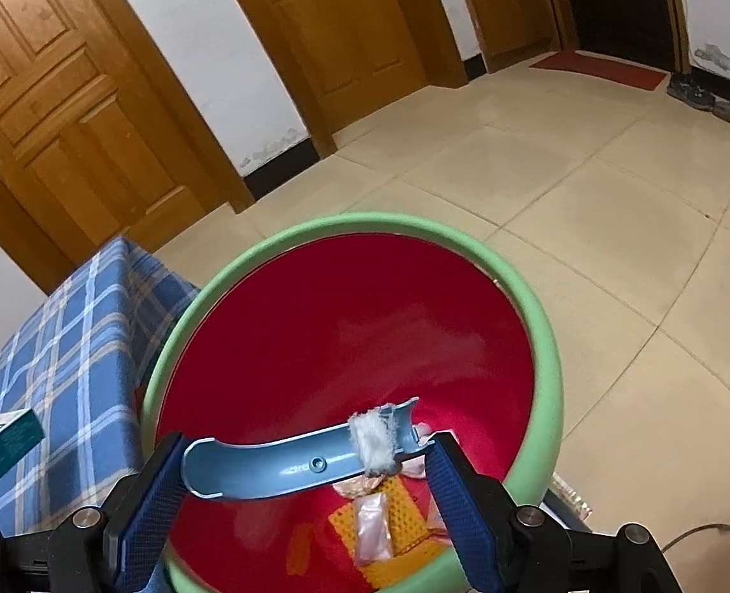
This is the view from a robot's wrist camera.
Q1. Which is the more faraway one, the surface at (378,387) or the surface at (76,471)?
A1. surface at (378,387)

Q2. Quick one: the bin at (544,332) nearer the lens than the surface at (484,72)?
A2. Yes

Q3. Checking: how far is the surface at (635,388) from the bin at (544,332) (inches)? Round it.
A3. 26

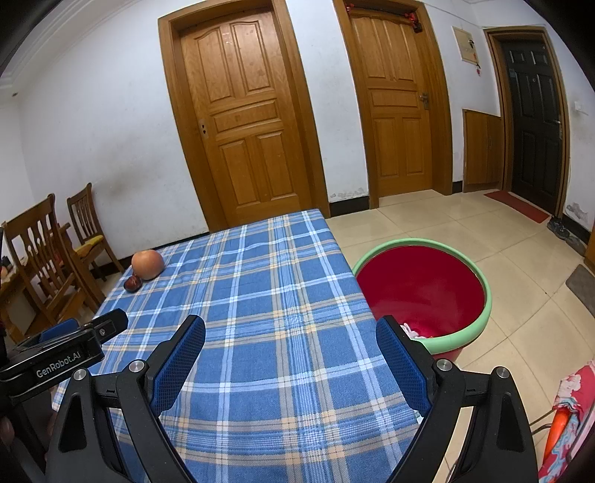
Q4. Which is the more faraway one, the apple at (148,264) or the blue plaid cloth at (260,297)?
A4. apple

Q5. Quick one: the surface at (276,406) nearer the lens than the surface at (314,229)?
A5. Yes

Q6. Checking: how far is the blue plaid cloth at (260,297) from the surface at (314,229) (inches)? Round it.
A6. 8

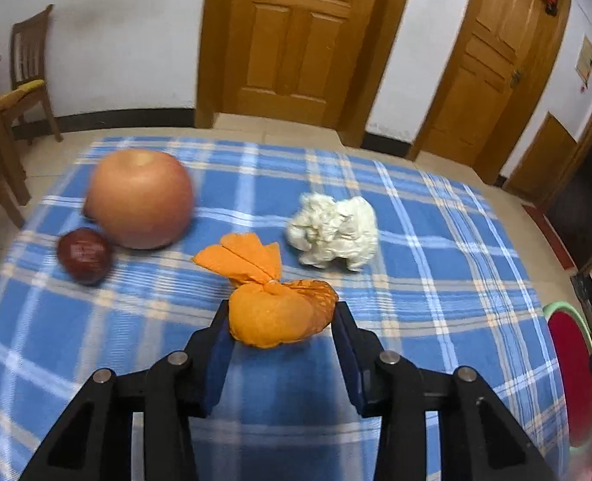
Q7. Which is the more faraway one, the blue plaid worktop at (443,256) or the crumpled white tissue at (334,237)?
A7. blue plaid worktop

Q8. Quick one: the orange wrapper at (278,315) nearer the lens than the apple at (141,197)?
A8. Yes

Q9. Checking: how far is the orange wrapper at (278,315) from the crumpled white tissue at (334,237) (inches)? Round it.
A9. 3

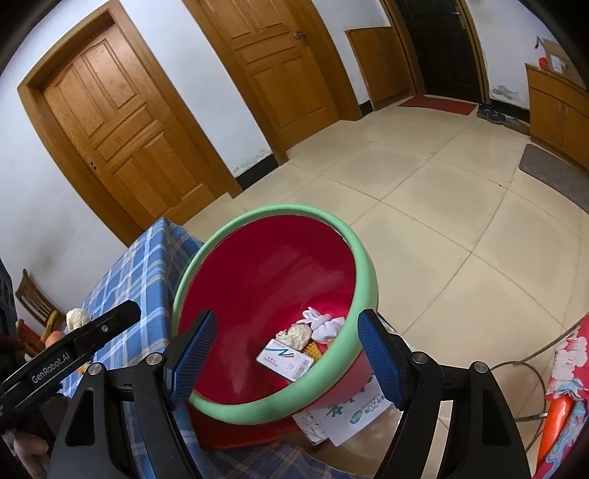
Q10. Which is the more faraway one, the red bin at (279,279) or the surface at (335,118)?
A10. surface at (335,118)

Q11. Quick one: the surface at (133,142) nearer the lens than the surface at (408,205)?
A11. No

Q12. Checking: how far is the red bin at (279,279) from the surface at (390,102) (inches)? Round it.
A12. 95

